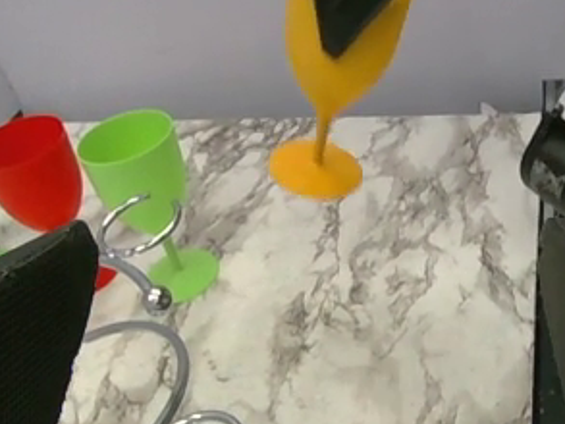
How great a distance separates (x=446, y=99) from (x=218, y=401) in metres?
0.485

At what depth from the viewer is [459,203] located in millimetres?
747

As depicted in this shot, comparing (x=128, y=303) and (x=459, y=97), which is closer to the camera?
(x=128, y=303)

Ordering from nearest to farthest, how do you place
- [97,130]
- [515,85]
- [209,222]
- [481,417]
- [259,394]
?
[481,417] < [259,394] < [97,130] < [209,222] < [515,85]

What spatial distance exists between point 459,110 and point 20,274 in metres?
0.858

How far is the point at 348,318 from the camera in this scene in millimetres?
662

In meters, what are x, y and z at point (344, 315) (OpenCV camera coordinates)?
(0.055, 0.089, 0.665)

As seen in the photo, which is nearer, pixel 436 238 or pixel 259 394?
pixel 259 394

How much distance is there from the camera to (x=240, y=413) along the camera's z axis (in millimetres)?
610

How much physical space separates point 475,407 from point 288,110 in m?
0.536

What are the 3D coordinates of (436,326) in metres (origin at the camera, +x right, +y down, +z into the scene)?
(0.129, 0.095, 0.631)

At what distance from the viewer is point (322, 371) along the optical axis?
0.623m

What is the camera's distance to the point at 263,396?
618 mm

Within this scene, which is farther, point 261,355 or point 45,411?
point 261,355

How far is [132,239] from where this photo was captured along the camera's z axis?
2.678 ft

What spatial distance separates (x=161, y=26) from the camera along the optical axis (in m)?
0.970

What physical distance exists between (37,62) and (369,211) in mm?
566

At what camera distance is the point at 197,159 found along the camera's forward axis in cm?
91.7

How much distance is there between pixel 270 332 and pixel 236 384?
5.8 cm

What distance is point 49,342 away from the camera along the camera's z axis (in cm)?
13.0

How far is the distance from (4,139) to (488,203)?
0.462 meters

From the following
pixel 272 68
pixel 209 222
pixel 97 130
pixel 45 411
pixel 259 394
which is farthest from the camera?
pixel 272 68

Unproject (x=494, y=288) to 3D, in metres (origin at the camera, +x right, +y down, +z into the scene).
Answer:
(0.184, 0.066, 0.648)
